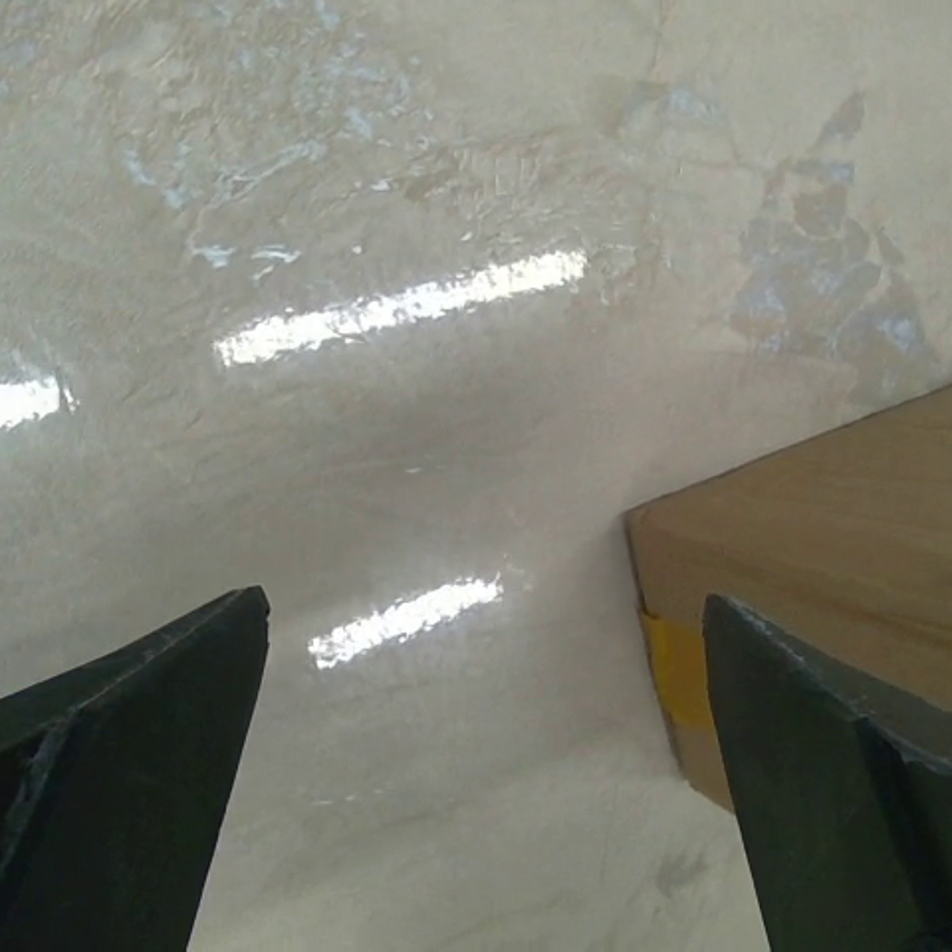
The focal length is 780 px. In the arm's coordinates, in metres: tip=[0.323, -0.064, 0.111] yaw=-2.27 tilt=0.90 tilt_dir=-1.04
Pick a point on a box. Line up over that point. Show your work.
Box: at (951, 540)
Where the gripper would land: (370, 556)
Offset right in the image ≈ 0.112 m
Offset up in the image ≈ 0.009 m
Image right, in the arm's axes = (cos(yaw), sin(yaw)) = (cos(-2.27), sin(-2.27)) = (-0.644, -0.765)
Image up, in the arm's axes = (-sin(yaw), cos(yaw)) = (0.765, -0.644)
Move = offset right × image right + offset up × image up = 0.112 × (-0.644, -0.765) + 0.009 × (0.765, -0.644) = (-0.065, -0.091) m
Goal = tip + move = (0.323, -0.064) + (-0.065, -0.091) = (0.258, -0.155) m
Length of the move = √((-0.065)² + (-0.091)²) = 0.112 m
Lined up before moving (within 0.02 m)? 0.112 ≥ 0.02, so no
